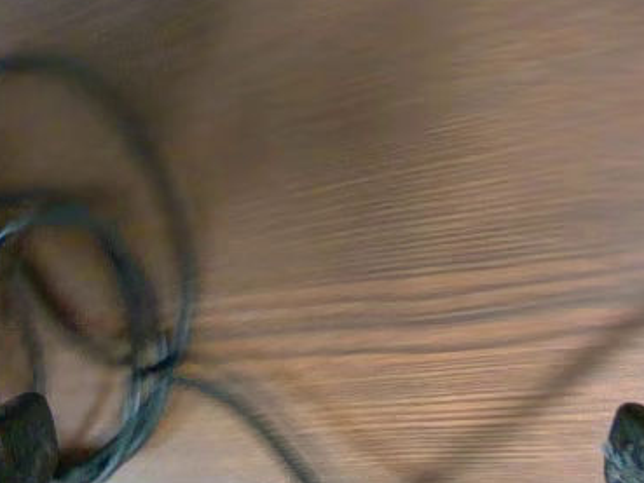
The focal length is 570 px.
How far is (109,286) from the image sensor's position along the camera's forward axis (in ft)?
0.89

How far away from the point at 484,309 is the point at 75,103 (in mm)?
214

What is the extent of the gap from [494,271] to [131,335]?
6.55 inches

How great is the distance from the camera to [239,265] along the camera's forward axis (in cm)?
24.3

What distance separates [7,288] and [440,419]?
8.96 inches

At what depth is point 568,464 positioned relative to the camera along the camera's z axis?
7.65 inches

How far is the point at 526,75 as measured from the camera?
0.647ft

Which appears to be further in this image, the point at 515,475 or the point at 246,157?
the point at 246,157

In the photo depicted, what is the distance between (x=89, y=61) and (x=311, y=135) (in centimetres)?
12.4

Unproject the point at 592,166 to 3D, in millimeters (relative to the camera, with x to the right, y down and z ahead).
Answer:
(92, -26, 189)

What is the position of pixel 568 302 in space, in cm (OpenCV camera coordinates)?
(8.5, 2.1, 19.3)

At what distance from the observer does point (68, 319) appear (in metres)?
0.28

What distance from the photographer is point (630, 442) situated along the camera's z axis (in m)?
0.09

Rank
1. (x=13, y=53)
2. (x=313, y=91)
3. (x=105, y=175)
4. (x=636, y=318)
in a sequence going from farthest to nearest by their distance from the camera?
(x=13, y=53) → (x=105, y=175) → (x=313, y=91) → (x=636, y=318)

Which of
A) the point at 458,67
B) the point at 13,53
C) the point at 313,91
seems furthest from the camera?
the point at 13,53

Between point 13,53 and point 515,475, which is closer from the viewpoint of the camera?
point 515,475

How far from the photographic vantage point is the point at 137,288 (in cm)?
26.5

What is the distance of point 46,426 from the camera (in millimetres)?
95

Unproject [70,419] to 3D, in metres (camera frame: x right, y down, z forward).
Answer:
(-0.123, 0.087, 0.281)

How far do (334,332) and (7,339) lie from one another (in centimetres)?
18.2

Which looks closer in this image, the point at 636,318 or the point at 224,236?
the point at 636,318

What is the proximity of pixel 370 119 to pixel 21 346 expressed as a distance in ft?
0.70

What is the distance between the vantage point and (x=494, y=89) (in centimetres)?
20.1
